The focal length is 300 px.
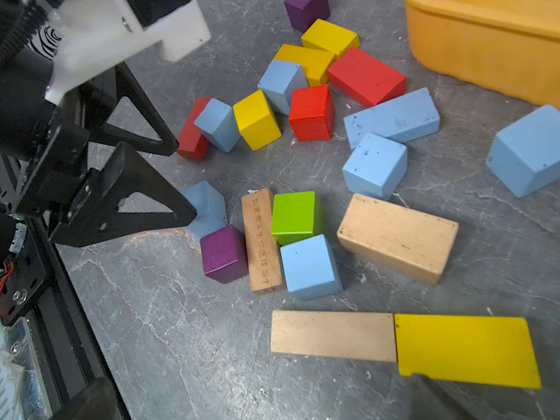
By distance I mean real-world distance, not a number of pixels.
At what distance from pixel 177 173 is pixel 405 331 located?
0.24 metres

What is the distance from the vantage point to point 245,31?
354 mm

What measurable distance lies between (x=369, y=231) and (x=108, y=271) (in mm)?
252

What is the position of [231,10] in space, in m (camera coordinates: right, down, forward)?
(-0.062, -0.232, 0.381)

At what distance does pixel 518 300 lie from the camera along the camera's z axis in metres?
0.17

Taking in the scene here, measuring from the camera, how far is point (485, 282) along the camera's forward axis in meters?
0.18

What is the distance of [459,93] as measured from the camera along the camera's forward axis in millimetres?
232

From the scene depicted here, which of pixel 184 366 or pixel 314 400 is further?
pixel 184 366

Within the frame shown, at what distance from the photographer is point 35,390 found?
0.853 ft

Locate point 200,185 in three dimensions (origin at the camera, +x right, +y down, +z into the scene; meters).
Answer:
(-0.066, -0.019, 0.247)

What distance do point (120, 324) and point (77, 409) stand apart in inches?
8.36

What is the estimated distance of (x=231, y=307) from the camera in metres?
0.23

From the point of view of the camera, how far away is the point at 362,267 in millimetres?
208

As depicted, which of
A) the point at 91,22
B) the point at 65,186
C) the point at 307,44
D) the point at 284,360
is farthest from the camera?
the point at 307,44

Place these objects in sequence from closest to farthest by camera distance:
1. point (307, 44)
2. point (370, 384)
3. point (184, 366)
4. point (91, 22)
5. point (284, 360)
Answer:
point (91, 22) < point (370, 384) < point (284, 360) < point (184, 366) < point (307, 44)

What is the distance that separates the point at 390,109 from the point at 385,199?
0.213 ft

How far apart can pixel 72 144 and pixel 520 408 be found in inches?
9.99

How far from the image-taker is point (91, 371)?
254 mm

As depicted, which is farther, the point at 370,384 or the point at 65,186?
the point at 370,384

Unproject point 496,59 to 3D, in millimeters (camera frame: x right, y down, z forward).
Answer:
(128, -84, 192)

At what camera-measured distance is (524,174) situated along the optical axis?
17.6 centimetres

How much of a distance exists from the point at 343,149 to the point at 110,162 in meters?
0.17

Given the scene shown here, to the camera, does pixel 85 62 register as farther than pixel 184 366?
No
